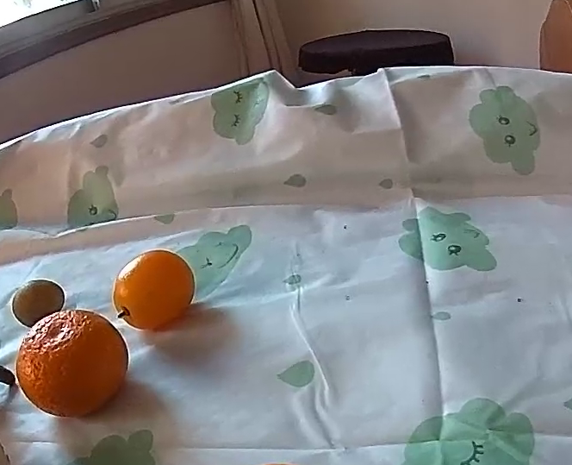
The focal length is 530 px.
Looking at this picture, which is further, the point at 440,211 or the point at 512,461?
the point at 440,211

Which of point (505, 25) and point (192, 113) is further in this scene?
point (505, 25)

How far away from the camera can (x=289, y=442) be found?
0.544 feet

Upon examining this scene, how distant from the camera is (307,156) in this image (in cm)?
33.1

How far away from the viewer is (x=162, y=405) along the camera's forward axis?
191 mm

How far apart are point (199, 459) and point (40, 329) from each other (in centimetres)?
8.6

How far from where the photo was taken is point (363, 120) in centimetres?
33.3

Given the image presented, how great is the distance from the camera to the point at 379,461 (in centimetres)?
15.3

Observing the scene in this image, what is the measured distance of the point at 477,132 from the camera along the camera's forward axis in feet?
1.03

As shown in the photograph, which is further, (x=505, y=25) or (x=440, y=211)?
(x=505, y=25)

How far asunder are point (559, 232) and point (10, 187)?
1.288 ft

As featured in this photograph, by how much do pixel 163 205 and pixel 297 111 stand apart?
0.355 ft

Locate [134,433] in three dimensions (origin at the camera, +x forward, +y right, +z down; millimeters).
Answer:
(181, -57, 73)

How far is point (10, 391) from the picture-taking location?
0.22 meters

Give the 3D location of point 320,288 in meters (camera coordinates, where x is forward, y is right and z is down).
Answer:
(0.240, 0.016, 0.025)

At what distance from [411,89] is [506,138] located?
71mm

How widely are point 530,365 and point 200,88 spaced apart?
2078mm

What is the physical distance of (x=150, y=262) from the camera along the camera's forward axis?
0.779 feet

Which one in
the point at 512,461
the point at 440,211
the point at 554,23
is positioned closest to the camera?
the point at 512,461

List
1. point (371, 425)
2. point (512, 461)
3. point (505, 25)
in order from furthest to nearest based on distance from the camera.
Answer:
point (505, 25), point (371, 425), point (512, 461)

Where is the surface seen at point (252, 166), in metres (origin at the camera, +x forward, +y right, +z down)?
(0.341, -0.021, -0.043)

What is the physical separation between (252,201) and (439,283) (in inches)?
5.71

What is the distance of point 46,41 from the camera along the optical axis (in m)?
1.45
